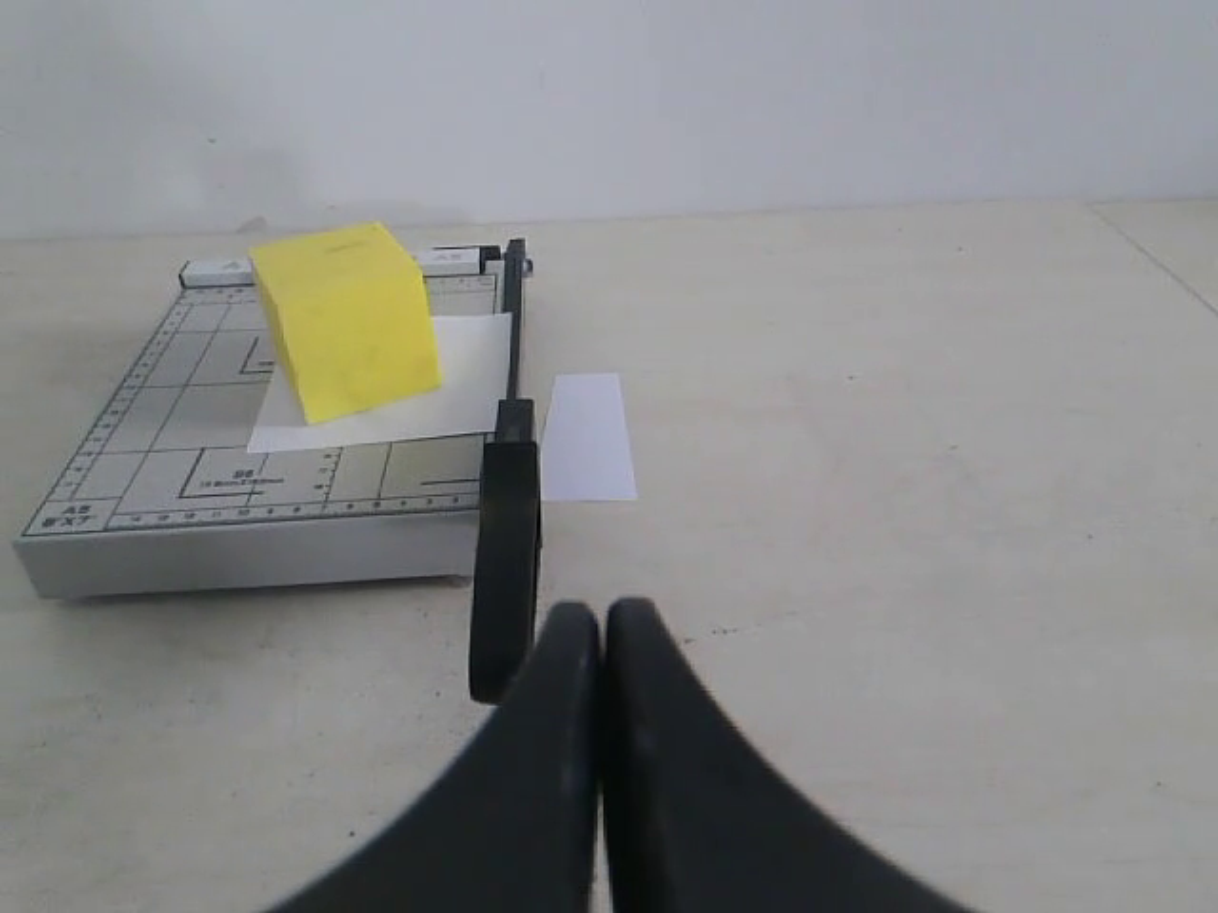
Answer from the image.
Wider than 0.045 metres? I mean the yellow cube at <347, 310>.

yes

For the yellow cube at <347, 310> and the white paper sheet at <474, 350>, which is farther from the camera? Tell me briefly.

The more distant is the white paper sheet.

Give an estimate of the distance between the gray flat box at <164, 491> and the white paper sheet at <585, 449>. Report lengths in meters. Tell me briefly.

Roughly 0.182 metres in a straight line.

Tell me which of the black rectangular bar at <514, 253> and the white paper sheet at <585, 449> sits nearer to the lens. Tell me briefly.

The white paper sheet, by the look of it.

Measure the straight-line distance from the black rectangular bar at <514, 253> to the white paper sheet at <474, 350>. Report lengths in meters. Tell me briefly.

roughly 0.101 metres

